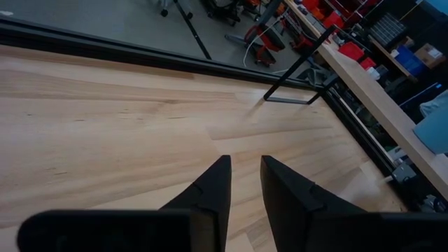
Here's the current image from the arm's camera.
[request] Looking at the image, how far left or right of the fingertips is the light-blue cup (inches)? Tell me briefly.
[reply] Should be 12.3 inches right.
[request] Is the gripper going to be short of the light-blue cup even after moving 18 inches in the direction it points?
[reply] nope
